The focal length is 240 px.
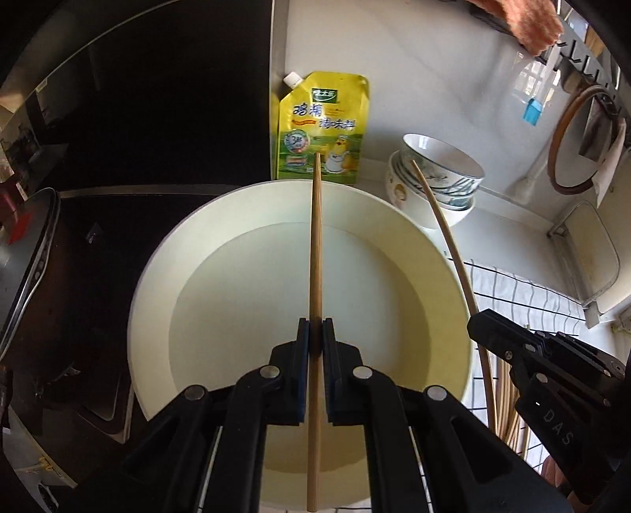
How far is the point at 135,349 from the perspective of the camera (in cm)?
13.8

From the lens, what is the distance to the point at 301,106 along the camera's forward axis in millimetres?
281

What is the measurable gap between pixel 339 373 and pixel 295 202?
21.2 centimetres

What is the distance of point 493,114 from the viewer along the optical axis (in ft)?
0.808

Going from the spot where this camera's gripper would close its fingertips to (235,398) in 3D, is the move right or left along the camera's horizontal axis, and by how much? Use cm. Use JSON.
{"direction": "left", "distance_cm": 2.5}

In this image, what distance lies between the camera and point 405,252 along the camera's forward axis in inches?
9.84

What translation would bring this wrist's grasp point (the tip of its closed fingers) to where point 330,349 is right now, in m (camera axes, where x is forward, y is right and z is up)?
(-0.039, 0.006, 0.001)

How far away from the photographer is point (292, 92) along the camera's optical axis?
0.266 meters

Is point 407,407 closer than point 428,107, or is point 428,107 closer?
point 407,407

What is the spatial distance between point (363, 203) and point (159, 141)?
29.5cm

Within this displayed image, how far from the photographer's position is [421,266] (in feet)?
0.775

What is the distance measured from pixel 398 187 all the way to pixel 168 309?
296 mm

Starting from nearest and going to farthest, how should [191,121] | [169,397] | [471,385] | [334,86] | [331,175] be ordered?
[169,397] → [471,385] → [191,121] → [334,86] → [331,175]

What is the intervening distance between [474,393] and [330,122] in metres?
0.404

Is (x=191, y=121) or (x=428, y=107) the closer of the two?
(x=191, y=121)

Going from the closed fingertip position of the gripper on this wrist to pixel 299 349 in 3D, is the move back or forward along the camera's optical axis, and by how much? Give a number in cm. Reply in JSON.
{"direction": "back", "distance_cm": 3.7}

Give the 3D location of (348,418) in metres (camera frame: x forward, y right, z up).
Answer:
(0.065, 0.011, -0.049)

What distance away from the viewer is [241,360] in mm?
196

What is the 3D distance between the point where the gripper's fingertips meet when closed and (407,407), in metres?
0.072

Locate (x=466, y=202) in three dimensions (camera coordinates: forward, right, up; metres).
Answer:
(0.260, 0.195, 0.080)

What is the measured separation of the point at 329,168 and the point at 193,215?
0.708 feet

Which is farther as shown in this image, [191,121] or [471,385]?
[191,121]

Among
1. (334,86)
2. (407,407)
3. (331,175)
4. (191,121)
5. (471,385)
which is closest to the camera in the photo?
(407,407)

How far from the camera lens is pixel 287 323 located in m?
0.220

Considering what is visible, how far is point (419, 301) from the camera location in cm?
24.6

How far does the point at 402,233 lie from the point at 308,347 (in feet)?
0.597

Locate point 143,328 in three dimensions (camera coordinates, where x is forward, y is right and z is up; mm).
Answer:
(158, -141, -53)
